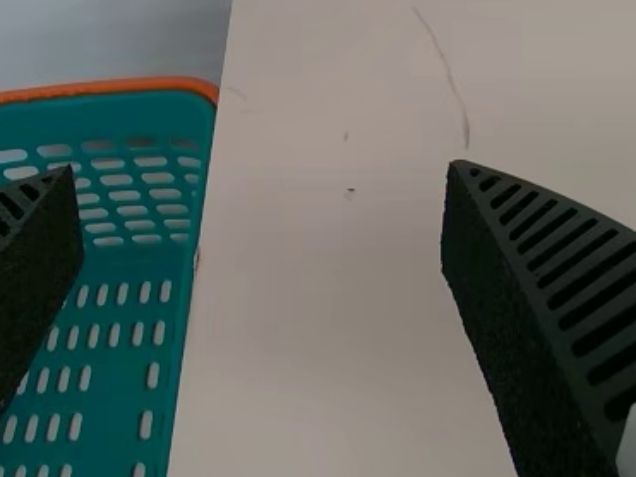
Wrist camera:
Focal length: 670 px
> What's the distance to the spot at x=587, y=225 from the camera position? In inches, please. Return JSON.
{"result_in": 4.1}
> Looking at this photo, what's the depth of the spot at x=134, y=95? In inches, please. Return JSON.
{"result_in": 17.1}
> I need to know which is nearer the camera, the spot at x=60, y=465 or the spot at x=342, y=105. Return JSON.
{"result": "spot at x=342, y=105"}
> is the spot at x=499, y=9 behind the spot at x=21, y=446 depth-wise
Return JSON.
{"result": false}
> Report the depth value at the spot at x=275, y=229. In inches, please. Return JSON.
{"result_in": 12.1}
